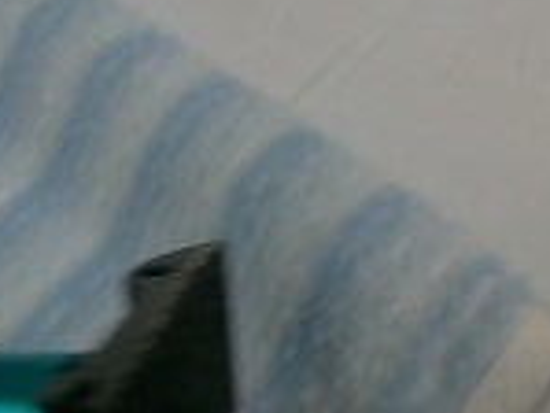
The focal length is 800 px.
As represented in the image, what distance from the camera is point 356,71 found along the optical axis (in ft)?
0.509

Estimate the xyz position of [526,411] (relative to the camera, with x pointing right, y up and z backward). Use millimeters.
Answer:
(37, -30, -112)

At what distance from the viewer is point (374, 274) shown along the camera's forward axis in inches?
4.70

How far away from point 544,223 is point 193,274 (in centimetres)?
6.8

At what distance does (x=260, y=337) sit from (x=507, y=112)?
0.214ft

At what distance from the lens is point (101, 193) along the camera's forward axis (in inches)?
5.86

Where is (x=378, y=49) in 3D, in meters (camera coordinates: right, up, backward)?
(0.021, 0.030, -0.157)

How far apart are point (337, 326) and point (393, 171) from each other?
0.035 metres

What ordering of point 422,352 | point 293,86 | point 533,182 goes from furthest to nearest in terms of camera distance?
point 293,86, point 533,182, point 422,352

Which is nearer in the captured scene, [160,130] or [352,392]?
[352,392]

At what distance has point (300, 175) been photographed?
13.0cm

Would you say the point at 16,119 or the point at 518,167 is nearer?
the point at 518,167

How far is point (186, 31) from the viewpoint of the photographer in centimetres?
16.8

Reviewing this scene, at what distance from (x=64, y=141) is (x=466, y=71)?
0.076 meters

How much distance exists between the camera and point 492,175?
13.8 centimetres

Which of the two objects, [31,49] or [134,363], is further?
[31,49]

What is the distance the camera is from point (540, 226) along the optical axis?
13.1 cm

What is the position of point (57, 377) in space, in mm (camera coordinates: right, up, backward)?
(-19, -15, -73)

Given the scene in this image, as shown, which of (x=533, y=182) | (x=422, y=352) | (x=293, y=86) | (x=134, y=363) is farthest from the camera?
(x=293, y=86)

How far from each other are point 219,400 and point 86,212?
0.065m

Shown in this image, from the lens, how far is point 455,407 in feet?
0.361

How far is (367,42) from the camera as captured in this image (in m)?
0.159
